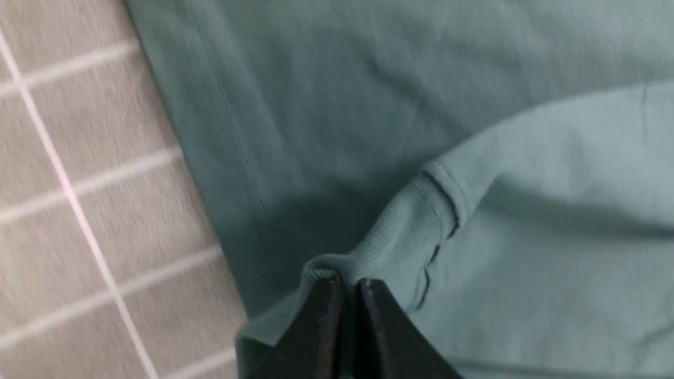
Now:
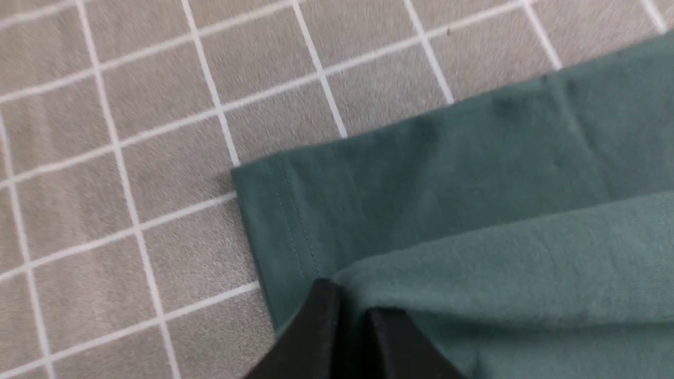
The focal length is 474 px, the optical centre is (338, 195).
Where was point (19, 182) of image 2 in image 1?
out of view
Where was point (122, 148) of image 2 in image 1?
out of view
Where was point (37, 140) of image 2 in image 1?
out of view
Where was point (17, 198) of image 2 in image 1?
out of view
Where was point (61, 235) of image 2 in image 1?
out of view
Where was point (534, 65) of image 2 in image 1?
out of view
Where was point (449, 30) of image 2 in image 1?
out of view
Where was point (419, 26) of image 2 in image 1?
out of view
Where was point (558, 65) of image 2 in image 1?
out of view
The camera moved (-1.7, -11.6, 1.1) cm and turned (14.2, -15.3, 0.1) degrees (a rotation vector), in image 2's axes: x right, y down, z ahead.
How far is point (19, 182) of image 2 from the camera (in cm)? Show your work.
In image 1: out of view, so can't triangulate
Estimated depth ≈ 21.3 cm
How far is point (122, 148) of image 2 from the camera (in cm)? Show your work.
In image 1: out of view, so can't triangulate
Estimated depth ≈ 21.3 cm
